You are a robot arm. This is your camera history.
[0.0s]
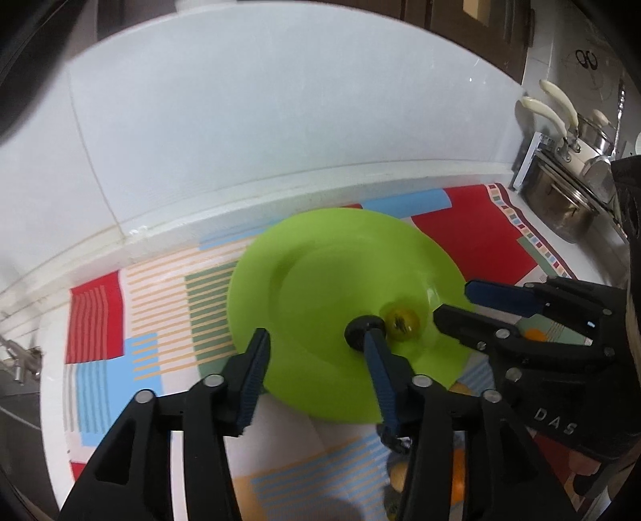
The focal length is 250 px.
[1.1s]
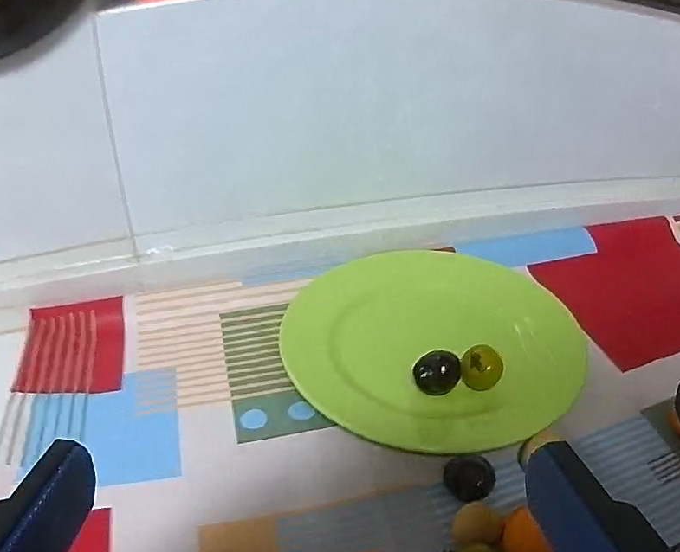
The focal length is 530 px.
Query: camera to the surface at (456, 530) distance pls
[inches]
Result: 9.4 inches.
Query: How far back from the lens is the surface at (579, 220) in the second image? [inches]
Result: 20.0 inches.
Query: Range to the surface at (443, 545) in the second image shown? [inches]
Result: 9.8 inches.
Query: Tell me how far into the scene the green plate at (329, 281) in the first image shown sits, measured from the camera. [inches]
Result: 8.9 inches.
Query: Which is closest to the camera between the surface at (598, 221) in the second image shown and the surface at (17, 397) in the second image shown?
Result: The surface at (17, 397) in the second image shown.
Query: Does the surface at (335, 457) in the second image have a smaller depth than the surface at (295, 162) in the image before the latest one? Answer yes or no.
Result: No.
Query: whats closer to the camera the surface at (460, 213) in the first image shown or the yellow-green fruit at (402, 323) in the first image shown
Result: The yellow-green fruit at (402, 323) in the first image shown.
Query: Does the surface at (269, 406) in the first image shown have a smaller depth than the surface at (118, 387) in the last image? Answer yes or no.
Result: Yes.
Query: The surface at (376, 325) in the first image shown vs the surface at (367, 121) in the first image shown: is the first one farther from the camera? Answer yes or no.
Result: No.
